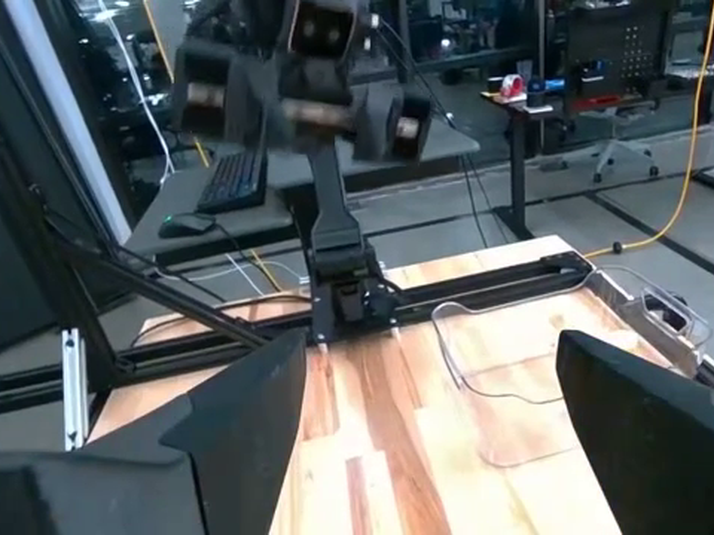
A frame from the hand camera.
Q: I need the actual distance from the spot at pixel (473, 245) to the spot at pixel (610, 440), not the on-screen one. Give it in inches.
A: 107.6 inches
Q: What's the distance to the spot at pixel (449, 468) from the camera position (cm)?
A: 47.9 centimetres
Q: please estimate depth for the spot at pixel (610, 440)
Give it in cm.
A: 8.1 centimetres
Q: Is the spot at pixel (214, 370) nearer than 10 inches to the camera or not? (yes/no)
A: no
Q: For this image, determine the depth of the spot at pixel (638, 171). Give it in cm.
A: 332.3 centimetres
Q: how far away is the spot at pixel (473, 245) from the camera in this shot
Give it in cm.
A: 273.5 centimetres
